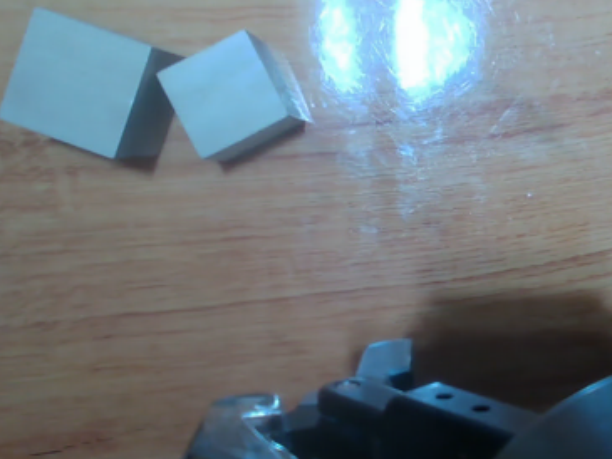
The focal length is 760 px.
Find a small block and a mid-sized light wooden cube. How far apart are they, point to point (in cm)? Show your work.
Small block: at (82, 97), depth ≈ 36.9 cm
Mid-sized light wooden cube: at (232, 91), depth ≈ 37.9 cm
Offset across the image ≈ 7.0 cm
Depth offset = 37.9 - 36.9 = 1.0 cm
Distance = √(offset across the image² + depth offset²) = √(7.0² + 1.0²) = 7.1 cm
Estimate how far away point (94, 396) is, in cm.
43.2
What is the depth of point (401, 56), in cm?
42.5
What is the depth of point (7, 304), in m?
0.431
